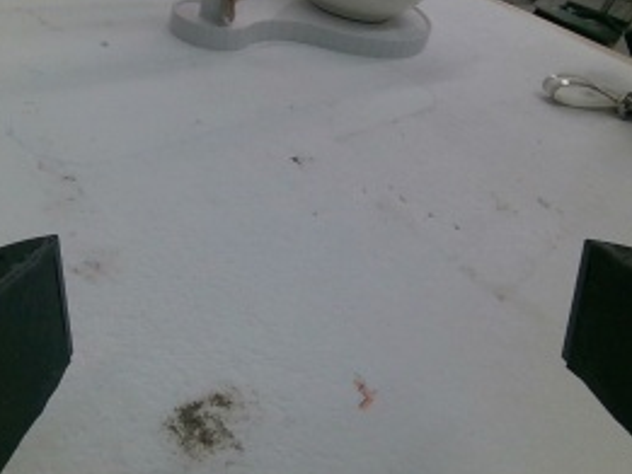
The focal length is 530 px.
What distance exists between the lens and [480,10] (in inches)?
24.27

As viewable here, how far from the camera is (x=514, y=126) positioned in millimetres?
390

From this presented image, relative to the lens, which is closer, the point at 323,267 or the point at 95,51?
the point at 323,267

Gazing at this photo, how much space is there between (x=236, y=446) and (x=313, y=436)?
0.025 m

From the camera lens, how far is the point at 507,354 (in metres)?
0.217

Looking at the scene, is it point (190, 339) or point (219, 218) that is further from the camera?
point (219, 218)

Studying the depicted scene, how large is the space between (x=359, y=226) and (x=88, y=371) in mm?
139

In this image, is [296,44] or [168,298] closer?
[168,298]

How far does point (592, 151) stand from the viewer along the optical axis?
39.0 cm

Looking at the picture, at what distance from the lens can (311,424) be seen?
0.554 ft

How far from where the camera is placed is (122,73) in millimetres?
301

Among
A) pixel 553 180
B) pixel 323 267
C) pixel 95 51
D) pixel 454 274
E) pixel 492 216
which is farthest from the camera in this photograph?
pixel 553 180

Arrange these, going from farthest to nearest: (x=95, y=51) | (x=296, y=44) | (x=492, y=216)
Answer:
1. (x=296, y=44)
2. (x=95, y=51)
3. (x=492, y=216)

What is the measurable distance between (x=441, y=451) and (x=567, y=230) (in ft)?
0.568

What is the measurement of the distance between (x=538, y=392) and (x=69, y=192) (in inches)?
8.04

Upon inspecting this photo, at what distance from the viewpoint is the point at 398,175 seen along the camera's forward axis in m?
0.297

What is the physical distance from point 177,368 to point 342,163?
15.8 centimetres

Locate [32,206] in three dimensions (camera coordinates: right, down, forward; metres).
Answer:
(-0.116, -0.012, 0.204)

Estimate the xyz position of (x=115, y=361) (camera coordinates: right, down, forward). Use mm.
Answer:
(-65, 40, 165)

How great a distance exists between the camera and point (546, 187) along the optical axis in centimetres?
33.2

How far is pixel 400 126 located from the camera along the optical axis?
341 mm

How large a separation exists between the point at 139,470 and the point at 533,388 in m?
0.146

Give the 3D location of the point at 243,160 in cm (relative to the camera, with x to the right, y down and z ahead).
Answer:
(-3.8, -3.9, 26.8)
